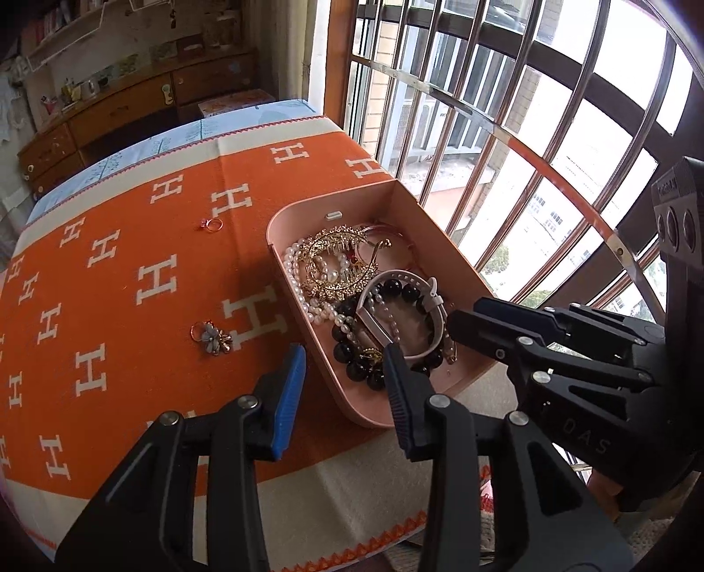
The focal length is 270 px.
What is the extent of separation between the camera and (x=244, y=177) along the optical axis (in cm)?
29.9

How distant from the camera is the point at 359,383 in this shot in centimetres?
17.5

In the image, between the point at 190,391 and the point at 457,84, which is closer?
the point at 190,391

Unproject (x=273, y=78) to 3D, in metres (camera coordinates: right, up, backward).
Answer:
(-0.257, 0.710, -0.757)

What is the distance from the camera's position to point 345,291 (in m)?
0.201

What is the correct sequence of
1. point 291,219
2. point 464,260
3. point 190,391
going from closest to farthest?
point 190,391 < point 464,260 < point 291,219

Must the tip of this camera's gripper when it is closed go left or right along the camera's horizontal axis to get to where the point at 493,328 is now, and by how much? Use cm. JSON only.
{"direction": "right", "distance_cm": 7.2}

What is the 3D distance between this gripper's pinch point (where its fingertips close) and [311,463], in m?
0.090

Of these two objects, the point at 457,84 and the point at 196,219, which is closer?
the point at 196,219

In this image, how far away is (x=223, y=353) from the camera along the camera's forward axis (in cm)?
18.1

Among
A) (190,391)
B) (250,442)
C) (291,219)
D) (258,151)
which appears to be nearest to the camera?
(250,442)

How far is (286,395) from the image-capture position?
83 millimetres

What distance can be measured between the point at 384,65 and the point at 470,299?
2.303ft

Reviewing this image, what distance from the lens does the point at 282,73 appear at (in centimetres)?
57.5

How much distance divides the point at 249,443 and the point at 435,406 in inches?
2.26

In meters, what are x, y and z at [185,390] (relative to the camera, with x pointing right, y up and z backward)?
(-0.117, -0.084, -0.160)

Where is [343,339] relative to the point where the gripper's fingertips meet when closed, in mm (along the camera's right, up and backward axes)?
(-1, -9, -54)

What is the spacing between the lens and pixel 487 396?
17.7cm

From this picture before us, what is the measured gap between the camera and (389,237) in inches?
10.03

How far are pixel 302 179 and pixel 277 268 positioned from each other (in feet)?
0.522

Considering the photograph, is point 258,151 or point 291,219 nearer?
point 291,219

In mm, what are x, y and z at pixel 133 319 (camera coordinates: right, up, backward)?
(-186, -38, -183)

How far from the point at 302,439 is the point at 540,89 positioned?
788 mm

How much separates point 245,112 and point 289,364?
51.2 centimetres

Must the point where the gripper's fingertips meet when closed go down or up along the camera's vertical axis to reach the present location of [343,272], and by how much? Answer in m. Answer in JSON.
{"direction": "up", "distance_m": 0.038}

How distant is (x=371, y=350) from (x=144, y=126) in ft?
3.907

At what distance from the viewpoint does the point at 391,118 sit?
2.220 feet
